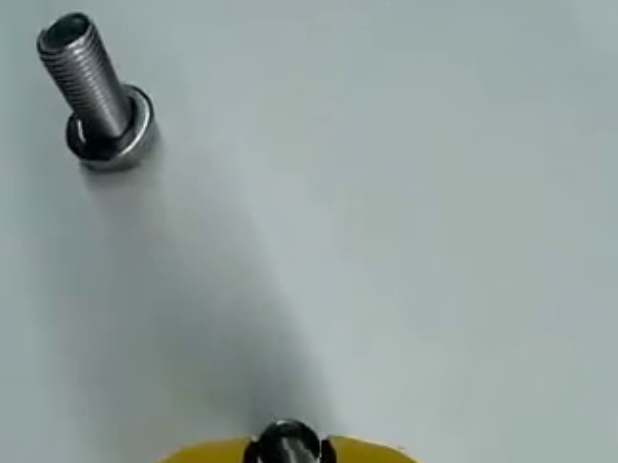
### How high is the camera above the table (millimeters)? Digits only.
143

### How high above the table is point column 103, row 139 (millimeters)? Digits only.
18

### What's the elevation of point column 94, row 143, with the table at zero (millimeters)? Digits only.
17

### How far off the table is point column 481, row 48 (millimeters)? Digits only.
0

